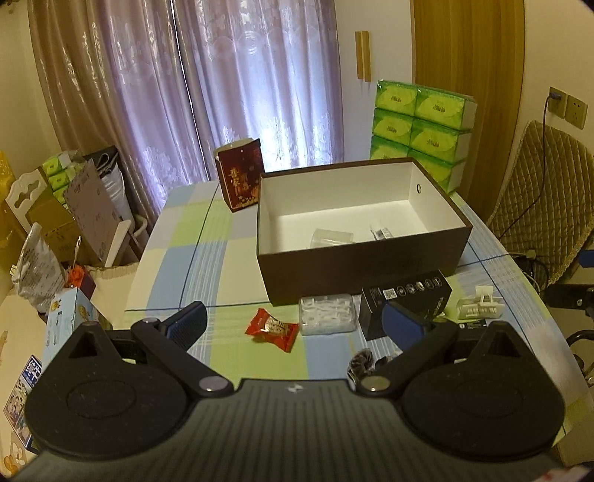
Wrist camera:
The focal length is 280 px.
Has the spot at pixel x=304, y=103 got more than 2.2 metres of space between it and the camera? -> no
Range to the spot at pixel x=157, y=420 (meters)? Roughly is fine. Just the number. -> 0.04
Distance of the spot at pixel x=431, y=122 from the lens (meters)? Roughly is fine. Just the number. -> 0.57
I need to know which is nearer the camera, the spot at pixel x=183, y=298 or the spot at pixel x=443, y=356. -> spot at pixel x=443, y=356
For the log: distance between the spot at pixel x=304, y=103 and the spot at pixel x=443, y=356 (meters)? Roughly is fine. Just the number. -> 1.55
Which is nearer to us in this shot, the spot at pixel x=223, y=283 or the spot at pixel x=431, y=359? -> spot at pixel x=431, y=359
